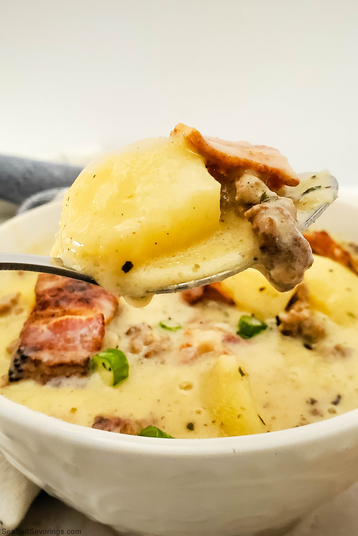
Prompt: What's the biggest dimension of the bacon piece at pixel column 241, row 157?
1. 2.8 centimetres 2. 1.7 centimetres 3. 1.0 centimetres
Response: 1.

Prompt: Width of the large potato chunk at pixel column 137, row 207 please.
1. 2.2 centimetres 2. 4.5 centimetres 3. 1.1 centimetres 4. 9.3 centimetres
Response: 1.

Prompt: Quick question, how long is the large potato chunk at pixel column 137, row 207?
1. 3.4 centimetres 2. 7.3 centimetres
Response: 1.

